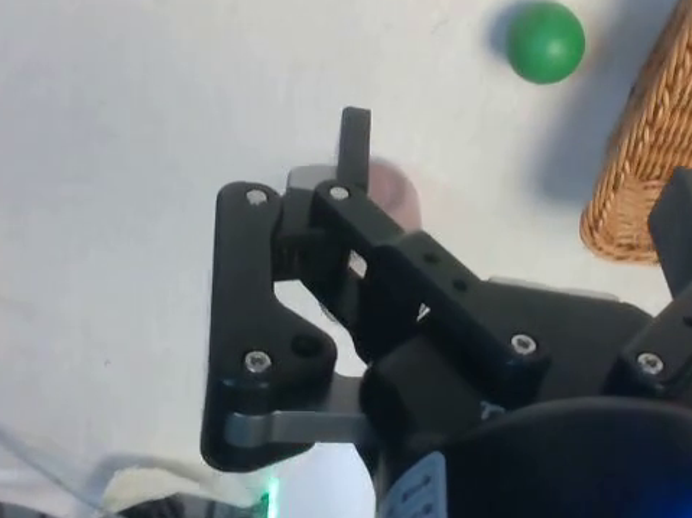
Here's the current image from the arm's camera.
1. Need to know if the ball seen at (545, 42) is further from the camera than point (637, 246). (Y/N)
N
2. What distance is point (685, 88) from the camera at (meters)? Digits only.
0.521
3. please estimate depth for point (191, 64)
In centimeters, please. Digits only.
52.8
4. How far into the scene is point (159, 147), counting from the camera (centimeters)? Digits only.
57.1
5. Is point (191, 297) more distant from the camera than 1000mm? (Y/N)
N
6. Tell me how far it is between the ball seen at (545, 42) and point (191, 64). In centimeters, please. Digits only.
20.5
